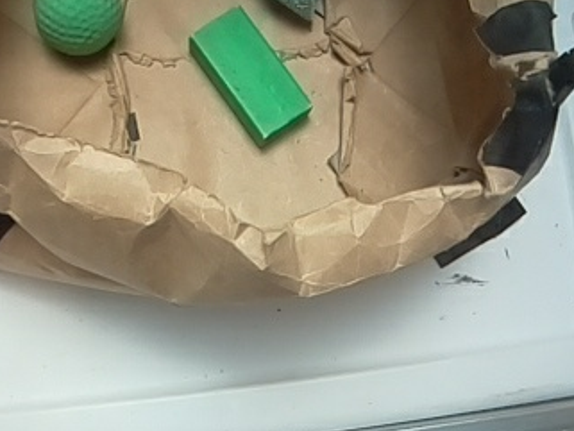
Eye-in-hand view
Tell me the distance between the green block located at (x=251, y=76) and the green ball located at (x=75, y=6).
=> 3.3 in
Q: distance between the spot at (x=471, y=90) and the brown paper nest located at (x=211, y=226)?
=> 7.2 in
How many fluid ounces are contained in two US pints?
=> Two US pints contain 32 US fluid ounces.
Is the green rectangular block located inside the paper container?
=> Yes, the green rectangular block is resting inside the paper container.
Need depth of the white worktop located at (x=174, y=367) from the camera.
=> 10.5 in
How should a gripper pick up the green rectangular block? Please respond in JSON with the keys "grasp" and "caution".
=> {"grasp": "Approach from above and close the jaws across the block's two long sides.", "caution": "Lift it straight up to avoid catching the surrounding paper."}
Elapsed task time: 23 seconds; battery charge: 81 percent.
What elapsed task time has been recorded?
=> 23 seconds
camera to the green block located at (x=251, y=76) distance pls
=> 11.4 in
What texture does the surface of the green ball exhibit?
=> Small dimples or bumps
